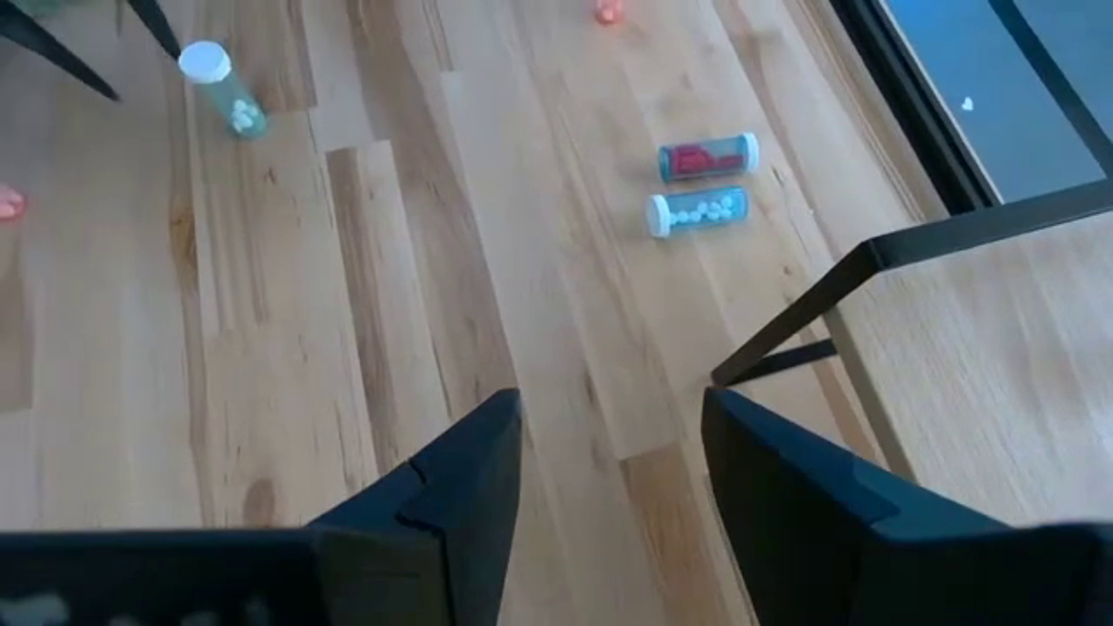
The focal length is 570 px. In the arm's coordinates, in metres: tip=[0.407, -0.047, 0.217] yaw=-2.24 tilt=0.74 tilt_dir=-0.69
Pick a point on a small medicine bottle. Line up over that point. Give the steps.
Small medicine bottle: pixel (202, 61)
Where the gripper would land: (577, 496)
Gap right in the picture ≈ -0.224 m
Gap up in the picture ≈ 0.235 m
Picture right, in the arm's axes = (cos(yaw), sin(yaw)) = (cos(-2.24), sin(-2.24)) = (-0.620, -0.784)
Picture up, in the arm's axes = (-sin(yaw), cos(yaw)) = (0.784, -0.620)
Move = gap right · picture right + gap up · picture up = -0.224 · (-0.620, -0.784) + 0.235 · (0.784, -0.620) = (0.323, 0.030) m
Target = tip + move = (0.407, -0.047) + (0.323, 0.030) = (0.730, -0.017) m
Length of the move = √(0.323² + 0.030²) = 0.324 m
Lined up before the move (within 0.02 m)? 0.324 ≥ 0.02, so no
